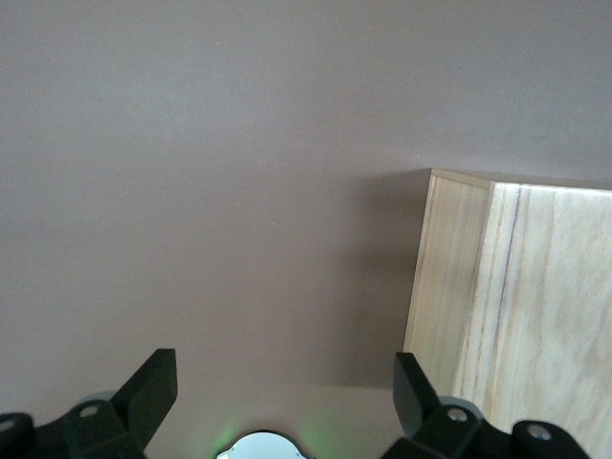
(1) from the fingertips, is the box located at x=516, y=297 under 200 mm away
Reply YES or NO.
Solution: NO.
